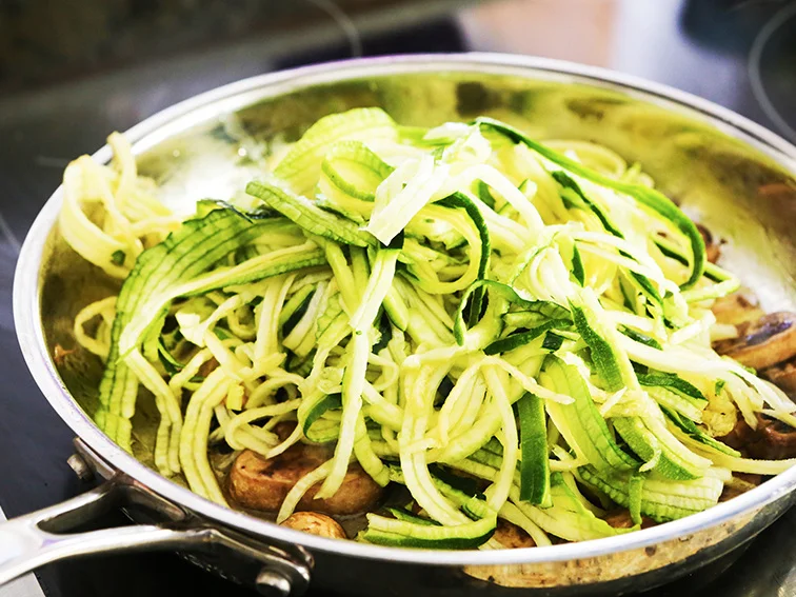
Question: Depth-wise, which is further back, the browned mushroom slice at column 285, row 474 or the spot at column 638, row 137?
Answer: The spot at column 638, row 137.

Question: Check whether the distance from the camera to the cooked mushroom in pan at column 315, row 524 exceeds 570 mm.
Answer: Nope.

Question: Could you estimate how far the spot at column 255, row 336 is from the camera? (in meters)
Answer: 0.411 m.

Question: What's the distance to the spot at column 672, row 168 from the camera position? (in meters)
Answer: 0.502 m.

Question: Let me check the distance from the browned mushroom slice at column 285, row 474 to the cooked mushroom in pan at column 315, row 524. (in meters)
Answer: 0.026 m.

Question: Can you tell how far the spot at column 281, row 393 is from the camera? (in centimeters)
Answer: 41.0 cm.

